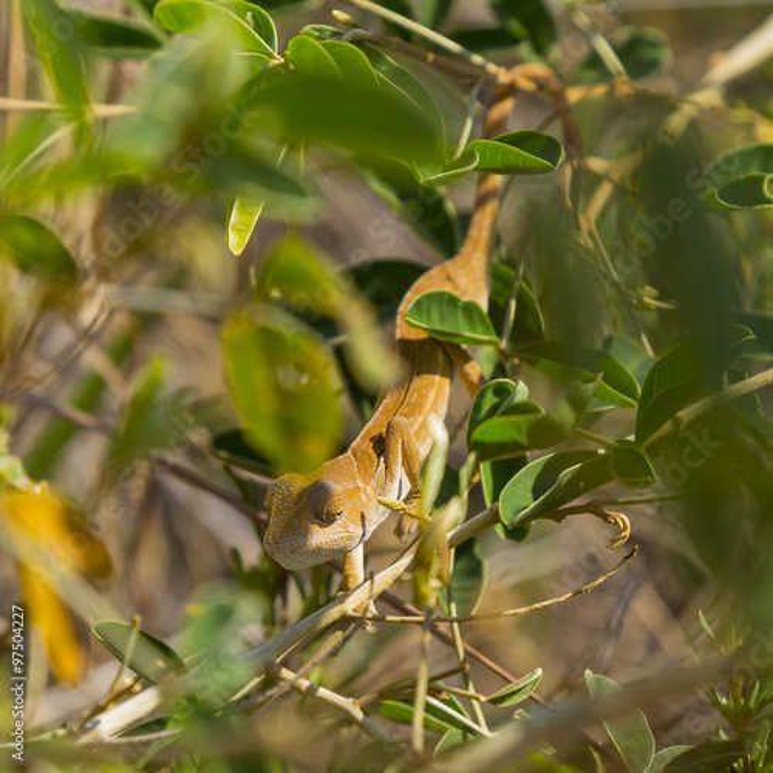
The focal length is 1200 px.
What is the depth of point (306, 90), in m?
0.192
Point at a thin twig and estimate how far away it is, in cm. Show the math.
Location: (515, 611)
Opposite edges: (370, 620), (636, 552)
Size in pixels = √((636 − 370)² + (620 − 552)²) = 275 px
Real size ≈ 7.0 cm
Distance from the camera = focal length × real size / size in pixels = 1200 × 7.0 / 275 = 30.5 cm
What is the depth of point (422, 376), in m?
0.421
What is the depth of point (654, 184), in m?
0.242
